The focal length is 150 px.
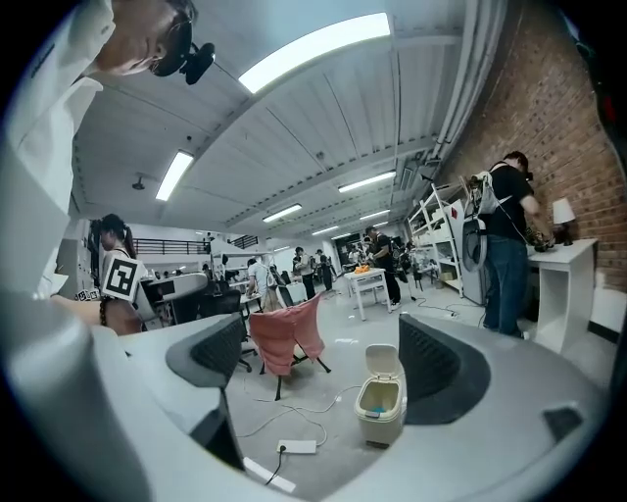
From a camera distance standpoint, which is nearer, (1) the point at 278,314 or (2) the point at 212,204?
(1) the point at 278,314

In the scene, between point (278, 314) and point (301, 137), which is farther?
point (301, 137)

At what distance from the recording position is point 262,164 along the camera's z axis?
89.02 inches

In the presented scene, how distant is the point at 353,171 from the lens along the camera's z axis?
8.735 ft

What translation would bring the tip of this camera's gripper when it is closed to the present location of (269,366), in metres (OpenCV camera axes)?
(-0.392, 0.961, 0.910)

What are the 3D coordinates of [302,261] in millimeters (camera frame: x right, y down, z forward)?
(-455, 460, 4454)

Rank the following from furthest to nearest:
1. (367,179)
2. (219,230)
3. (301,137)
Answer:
(219,230) → (367,179) → (301,137)

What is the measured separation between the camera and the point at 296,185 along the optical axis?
317.2 cm

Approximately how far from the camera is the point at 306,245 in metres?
5.179

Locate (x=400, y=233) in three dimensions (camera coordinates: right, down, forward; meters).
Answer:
(3.025, -0.448, 4.981)

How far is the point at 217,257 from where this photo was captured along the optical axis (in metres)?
3.761

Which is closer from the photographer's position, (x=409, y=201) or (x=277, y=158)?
(x=277, y=158)

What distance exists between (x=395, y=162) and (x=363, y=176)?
83.4 cm

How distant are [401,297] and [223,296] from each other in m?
3.301

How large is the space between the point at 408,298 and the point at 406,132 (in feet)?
10.451

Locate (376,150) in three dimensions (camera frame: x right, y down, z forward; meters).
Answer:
(1.126, -1.813, 2.412)

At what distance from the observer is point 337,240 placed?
5.101 meters

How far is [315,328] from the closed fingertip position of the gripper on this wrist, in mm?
1418

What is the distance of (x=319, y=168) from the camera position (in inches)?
108.20

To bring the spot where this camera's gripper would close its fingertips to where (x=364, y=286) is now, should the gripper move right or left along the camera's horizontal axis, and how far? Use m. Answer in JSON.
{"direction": "right", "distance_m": 0.839}

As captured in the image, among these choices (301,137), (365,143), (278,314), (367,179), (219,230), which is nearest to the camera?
(278,314)

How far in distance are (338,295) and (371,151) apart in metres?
4.008

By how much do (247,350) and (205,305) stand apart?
105.3 cm

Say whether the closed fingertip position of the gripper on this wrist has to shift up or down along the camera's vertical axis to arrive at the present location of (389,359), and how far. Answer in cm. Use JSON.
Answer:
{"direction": "down", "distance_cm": 55.5}

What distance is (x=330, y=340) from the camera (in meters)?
1.937

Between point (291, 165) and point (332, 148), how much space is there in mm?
790

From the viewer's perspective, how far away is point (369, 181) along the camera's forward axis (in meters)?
2.842
